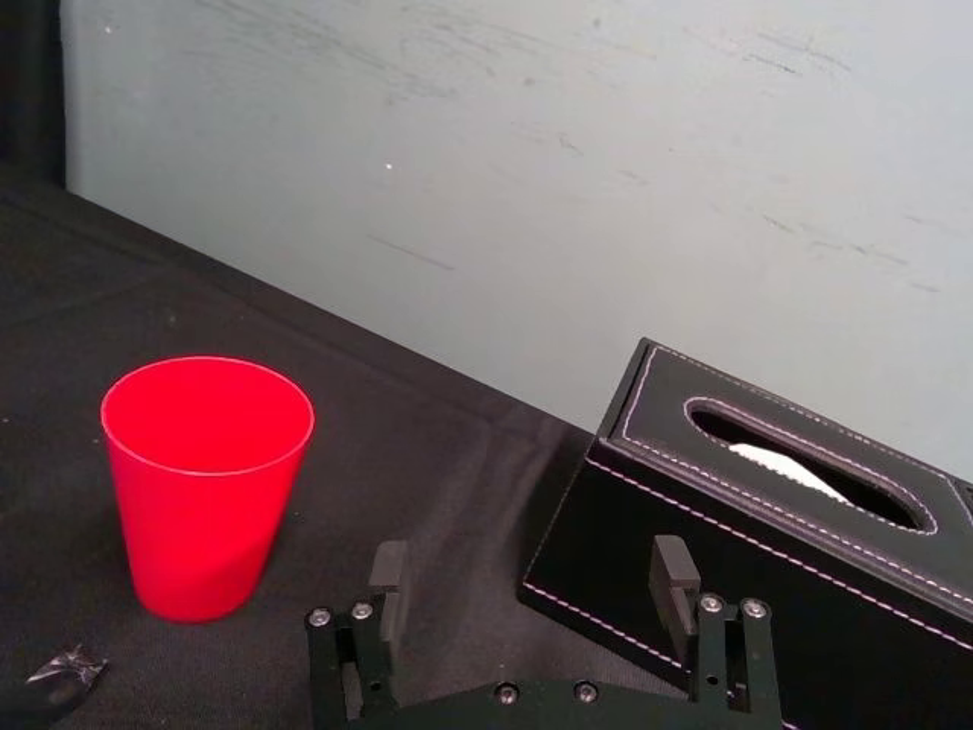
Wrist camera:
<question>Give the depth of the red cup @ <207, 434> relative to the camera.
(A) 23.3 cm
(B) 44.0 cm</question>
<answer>A</answer>
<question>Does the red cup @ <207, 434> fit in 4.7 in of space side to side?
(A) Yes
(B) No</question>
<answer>A</answer>
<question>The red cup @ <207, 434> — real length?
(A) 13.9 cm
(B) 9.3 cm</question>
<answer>B</answer>
